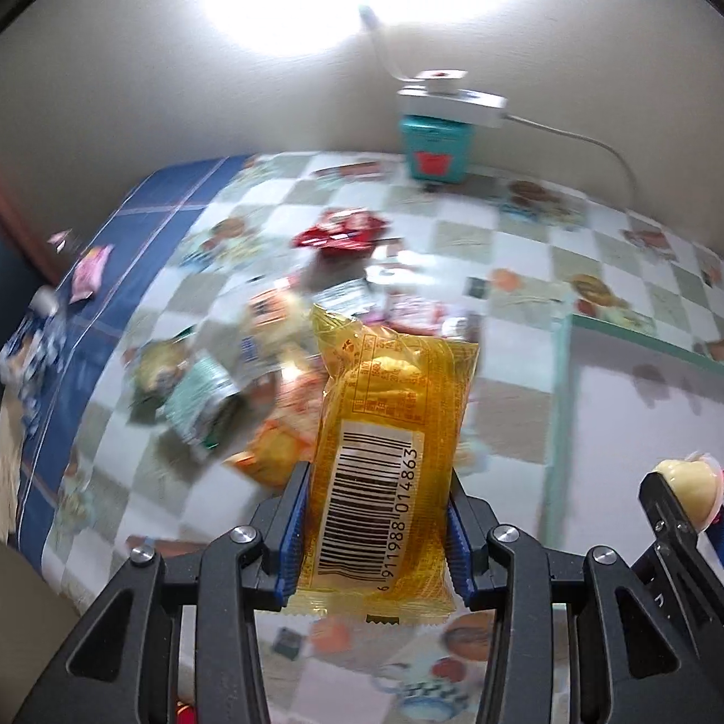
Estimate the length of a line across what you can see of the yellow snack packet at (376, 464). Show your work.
True size ≈ 3.8 cm
Endpoints: (314, 459), (451, 471)
Size in pixels = √((451 - 314)² + (471 - 459)²) = 138 px
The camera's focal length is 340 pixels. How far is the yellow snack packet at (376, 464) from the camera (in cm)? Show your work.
Depth = focal length × true size / size in pixels = 340 × 3.8 / 138 = 9.4 cm
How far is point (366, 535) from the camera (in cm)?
8.5
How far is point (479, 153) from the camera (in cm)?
37.9
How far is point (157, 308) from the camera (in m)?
0.328
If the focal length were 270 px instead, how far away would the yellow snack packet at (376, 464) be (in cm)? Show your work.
Depth = focal length × true size / size in pixels = 270 × 3.8 / 138 = 7.4 cm
